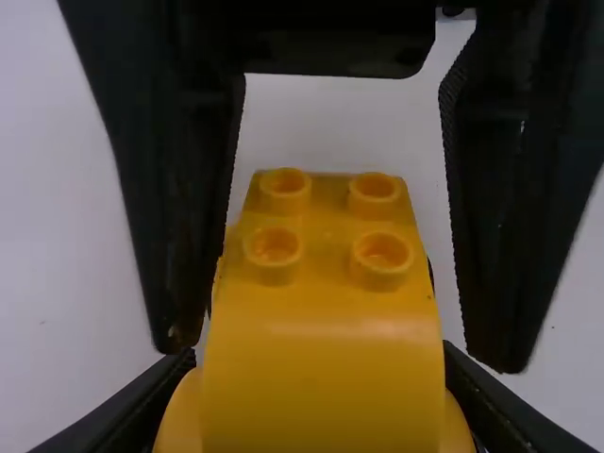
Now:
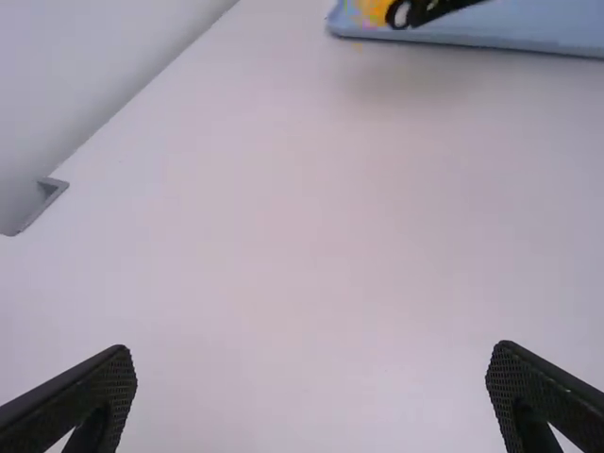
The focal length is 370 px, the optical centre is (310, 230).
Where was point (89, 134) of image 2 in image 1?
out of view
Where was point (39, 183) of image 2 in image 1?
out of view
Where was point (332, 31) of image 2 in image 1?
out of view
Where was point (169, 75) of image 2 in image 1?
out of view
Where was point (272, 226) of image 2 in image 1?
out of view
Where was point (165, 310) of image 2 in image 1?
out of view
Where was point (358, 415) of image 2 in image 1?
out of view
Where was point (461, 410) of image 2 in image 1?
out of view
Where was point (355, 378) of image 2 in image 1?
out of view
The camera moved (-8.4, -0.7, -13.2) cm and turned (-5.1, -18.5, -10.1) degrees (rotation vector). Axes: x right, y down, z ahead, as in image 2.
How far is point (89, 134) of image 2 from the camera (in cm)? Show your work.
Same point in image 1: out of view, so can't triangulate
Estimated depth: about 40.3 cm
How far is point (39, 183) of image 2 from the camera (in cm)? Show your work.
Same point in image 1: out of view, so can't triangulate
Estimated depth: about 35.1 cm
